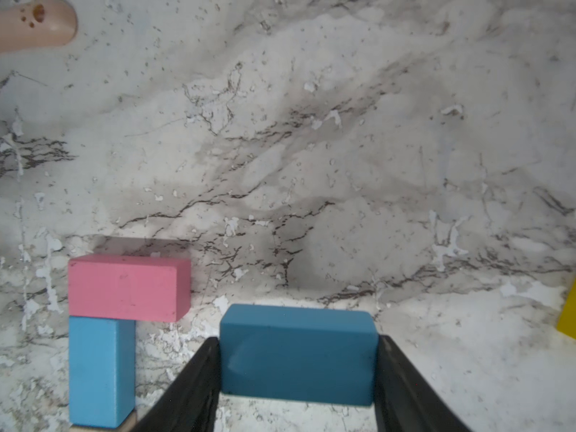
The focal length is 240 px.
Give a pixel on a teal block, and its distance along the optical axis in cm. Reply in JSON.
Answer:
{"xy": [298, 355], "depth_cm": 8.7}

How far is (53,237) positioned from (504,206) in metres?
0.255

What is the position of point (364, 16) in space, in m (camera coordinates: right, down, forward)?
(0.040, -0.098, 0.125)

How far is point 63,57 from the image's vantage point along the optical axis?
13.8 centimetres

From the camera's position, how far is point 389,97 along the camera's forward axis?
5.00 inches

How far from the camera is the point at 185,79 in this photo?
5.28 inches

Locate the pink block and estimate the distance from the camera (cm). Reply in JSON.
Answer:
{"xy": [127, 288], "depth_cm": 12.8}

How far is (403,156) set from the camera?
0.128m

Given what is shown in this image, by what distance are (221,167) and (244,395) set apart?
10.0 centimetres

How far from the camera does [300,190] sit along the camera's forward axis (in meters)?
0.133

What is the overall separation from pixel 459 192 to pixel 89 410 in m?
0.229

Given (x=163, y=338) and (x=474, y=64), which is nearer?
(x=474, y=64)

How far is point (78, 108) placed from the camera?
0.140 meters

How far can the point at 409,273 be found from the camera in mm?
131

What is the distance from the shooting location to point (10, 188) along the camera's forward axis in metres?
0.146

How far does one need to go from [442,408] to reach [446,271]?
0.084 metres

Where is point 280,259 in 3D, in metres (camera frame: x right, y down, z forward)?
(-0.004, 0.022, 0.135)
